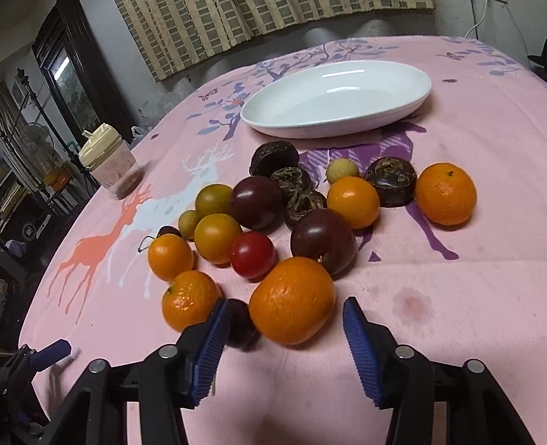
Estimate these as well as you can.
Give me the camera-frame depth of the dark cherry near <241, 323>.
5.0 inches

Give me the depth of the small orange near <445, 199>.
5.0 inches

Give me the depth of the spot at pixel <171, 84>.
50.0 inches

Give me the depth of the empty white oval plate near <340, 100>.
12.4 inches

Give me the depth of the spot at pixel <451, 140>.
7.5 inches

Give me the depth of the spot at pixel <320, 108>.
12.3 inches

